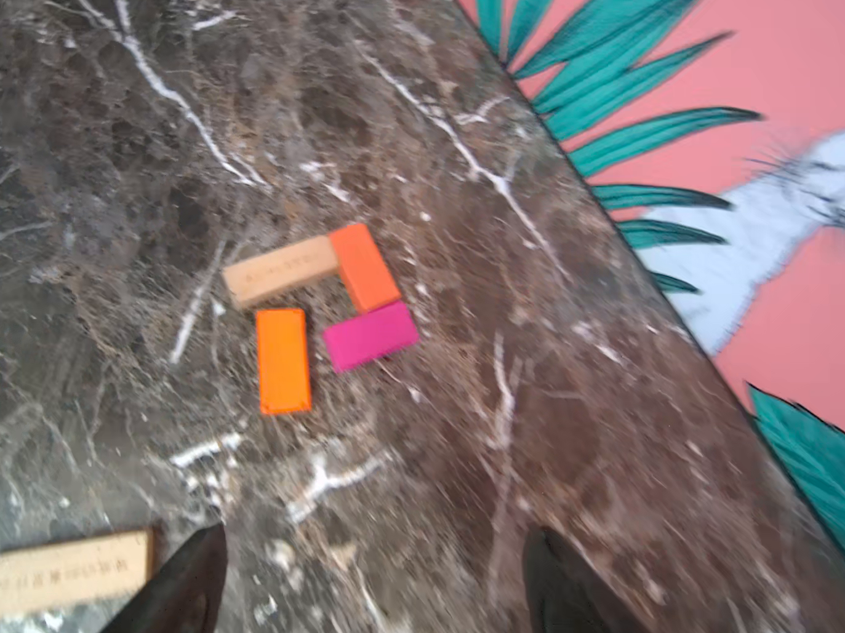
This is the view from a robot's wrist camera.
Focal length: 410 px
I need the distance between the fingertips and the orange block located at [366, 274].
Around 20.8 centimetres
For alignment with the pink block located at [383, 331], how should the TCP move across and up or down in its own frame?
0.6 centimetres right, 4.9 centimetres down
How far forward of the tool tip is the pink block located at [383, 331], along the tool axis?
Around 18.1 centimetres
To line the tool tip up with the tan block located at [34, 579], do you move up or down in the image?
Down
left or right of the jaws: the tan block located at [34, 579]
Left
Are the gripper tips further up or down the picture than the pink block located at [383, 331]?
Down
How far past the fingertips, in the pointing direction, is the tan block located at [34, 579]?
Around 5.7 centimetres
